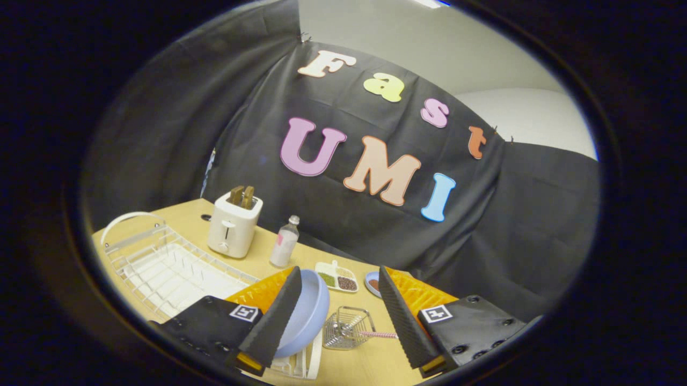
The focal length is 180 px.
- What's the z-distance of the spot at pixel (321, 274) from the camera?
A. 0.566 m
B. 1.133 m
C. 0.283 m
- A
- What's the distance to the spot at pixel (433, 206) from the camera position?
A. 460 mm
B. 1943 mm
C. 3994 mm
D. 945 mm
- D
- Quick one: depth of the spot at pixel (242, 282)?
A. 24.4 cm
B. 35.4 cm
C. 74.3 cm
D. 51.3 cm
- B
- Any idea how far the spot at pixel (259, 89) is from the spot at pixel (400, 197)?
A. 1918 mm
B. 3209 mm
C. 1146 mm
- C
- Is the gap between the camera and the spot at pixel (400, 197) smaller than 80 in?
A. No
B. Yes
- B
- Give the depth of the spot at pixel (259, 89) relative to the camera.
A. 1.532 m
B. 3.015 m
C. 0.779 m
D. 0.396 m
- C
